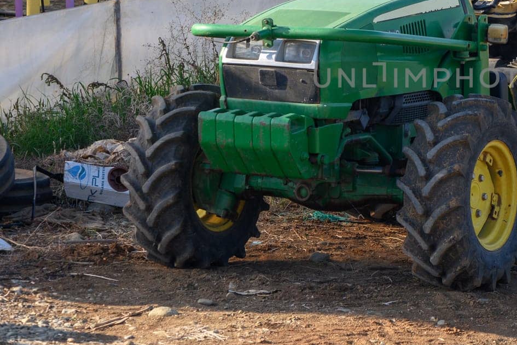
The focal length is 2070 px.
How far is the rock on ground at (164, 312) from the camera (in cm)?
849.2
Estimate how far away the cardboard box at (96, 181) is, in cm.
1173.4
